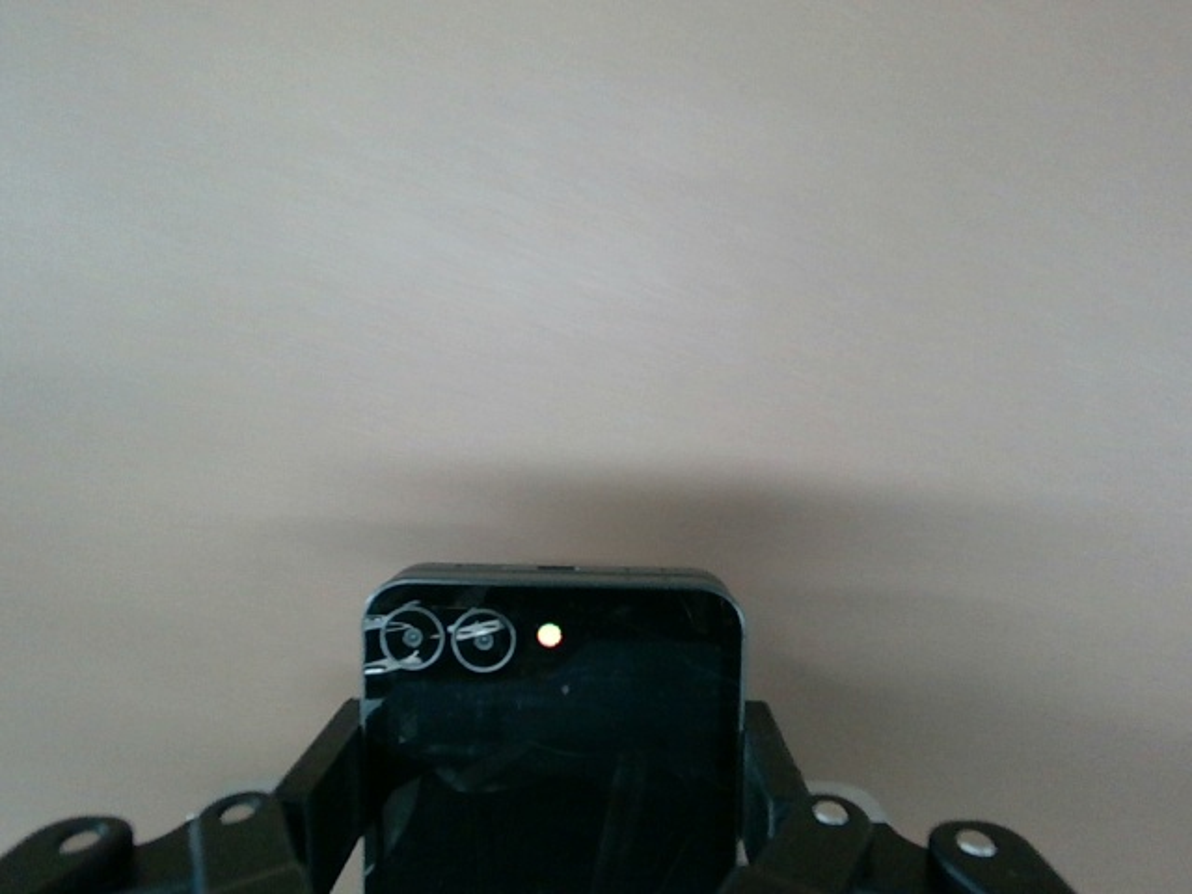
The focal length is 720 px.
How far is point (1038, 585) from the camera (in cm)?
20.1
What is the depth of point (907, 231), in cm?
19.5
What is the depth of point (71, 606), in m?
0.22
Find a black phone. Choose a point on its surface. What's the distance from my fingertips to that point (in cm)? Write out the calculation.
Where the fingertips would meet: at (556, 728), depth ≈ 16.4 cm
Black phone: at (552, 708), depth ≈ 13.1 cm
Ahead = object depth - fingertip depth = 13.1 - 16.4 = -3.3 cm
Right of the fingertips ≈ 0.1 cm
Down from the fingertips ≈ -1.6 cm
Straight-line distance = sqrt(ahead^2 + right^2 + down^2) = sqrt((-3.3)^2 + 0.1^2 + (-1.6)^2) = 3.7 cm
